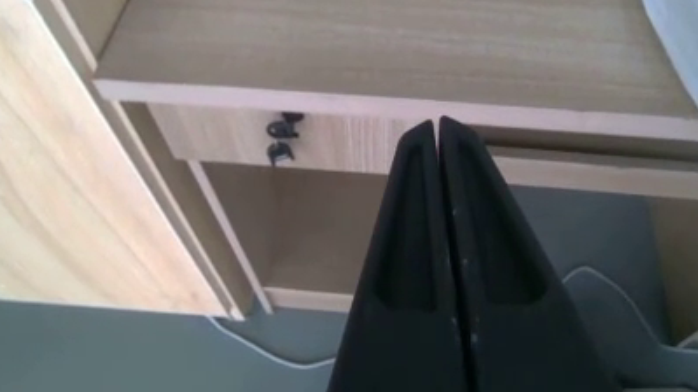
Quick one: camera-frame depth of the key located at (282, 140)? 58.9 cm
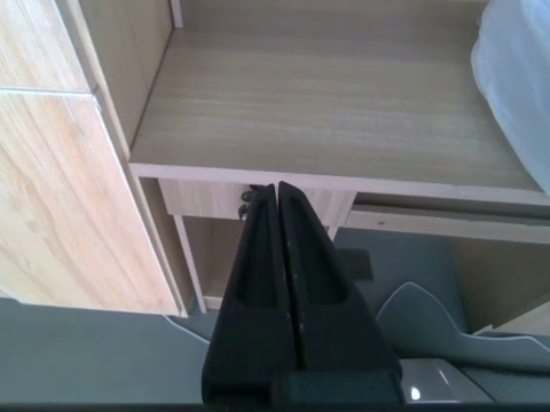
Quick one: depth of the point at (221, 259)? 106.6 cm
